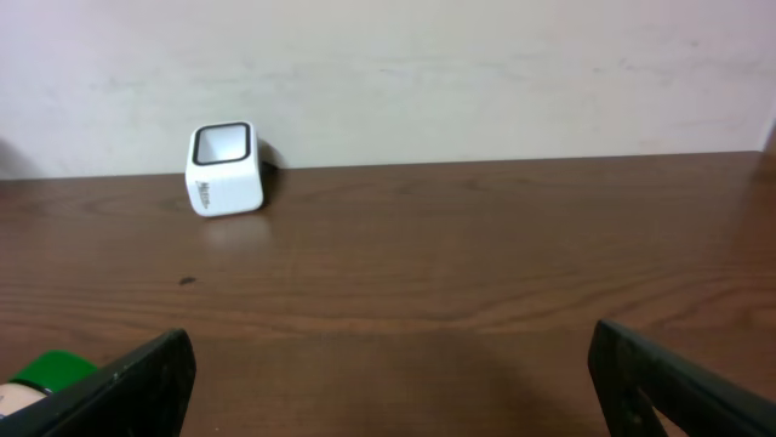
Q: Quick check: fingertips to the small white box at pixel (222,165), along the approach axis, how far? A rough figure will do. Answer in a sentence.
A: Only counting the approach direction, the small white box at pixel (222,165) is forward of the fingertip plane by 15 inches.
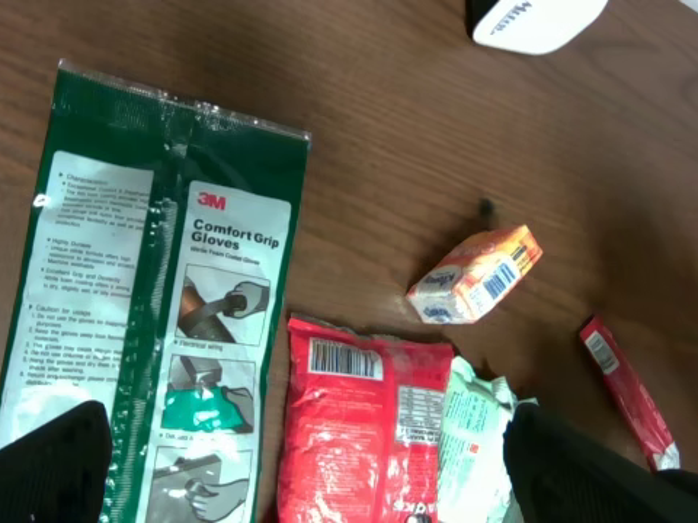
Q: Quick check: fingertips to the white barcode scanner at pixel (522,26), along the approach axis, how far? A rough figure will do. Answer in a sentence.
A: Only counting the approach direction, the white barcode scanner at pixel (522,26) is forward of the fingertip plane by 12 inches.
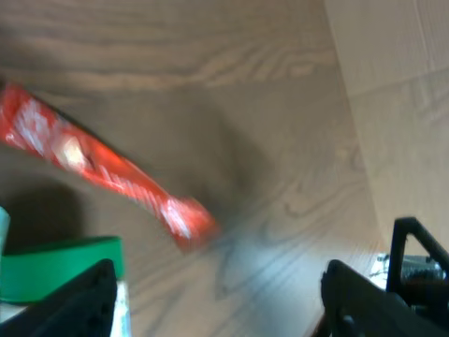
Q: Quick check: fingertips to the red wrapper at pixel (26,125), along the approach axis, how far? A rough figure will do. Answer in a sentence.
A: Only counting the approach direction, the red wrapper at pixel (26,125) is forward of the fingertip plane by 5 inches.
